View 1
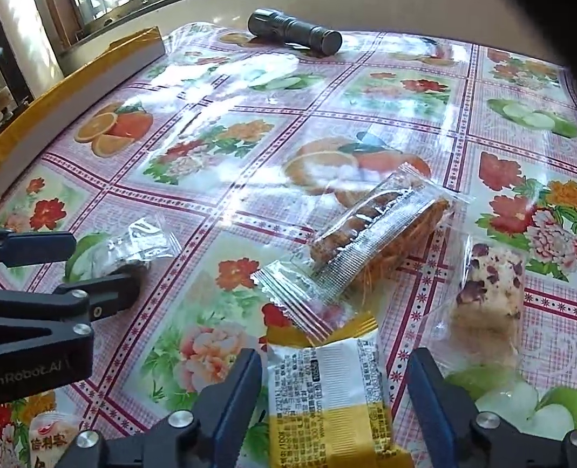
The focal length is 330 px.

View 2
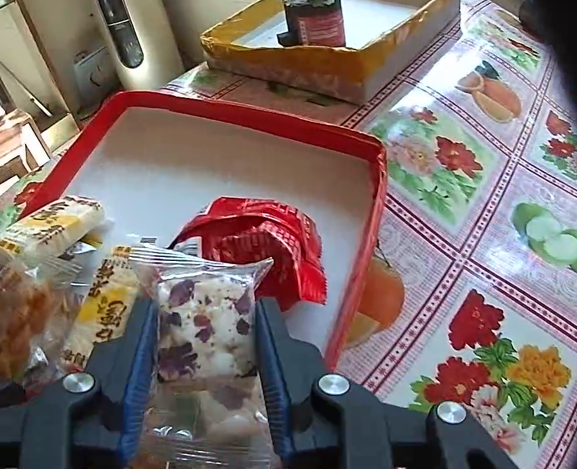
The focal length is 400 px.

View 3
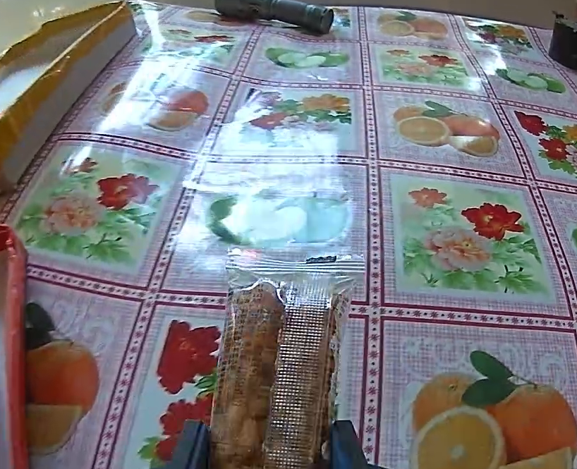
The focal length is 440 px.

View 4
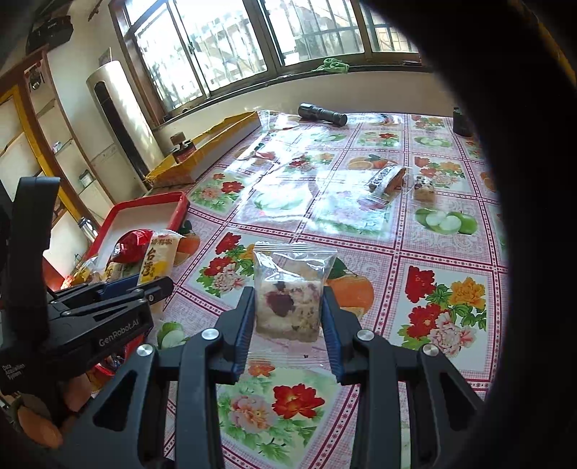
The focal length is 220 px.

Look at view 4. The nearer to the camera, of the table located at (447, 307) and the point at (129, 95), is the table located at (447, 307).
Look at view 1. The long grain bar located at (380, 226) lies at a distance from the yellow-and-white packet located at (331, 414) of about eight centimetres.
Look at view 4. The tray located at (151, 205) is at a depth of thirty-five centimetres.
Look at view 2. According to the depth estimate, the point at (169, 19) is one hundred eighty-seven centimetres from the camera.
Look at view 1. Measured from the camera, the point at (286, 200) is nineteen centimetres away.
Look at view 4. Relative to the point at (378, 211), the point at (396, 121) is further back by nineteen centimetres.
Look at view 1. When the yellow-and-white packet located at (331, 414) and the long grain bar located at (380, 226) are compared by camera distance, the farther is the long grain bar.
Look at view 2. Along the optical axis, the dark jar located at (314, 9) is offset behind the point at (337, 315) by thirteen centimetres.
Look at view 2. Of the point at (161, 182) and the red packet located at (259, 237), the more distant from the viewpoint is the point at (161, 182).
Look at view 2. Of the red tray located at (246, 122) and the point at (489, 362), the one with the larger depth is the red tray located at (246, 122).
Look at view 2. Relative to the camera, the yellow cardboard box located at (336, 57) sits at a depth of twenty-seven centimetres.
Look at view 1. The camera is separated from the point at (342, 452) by eight centimetres.
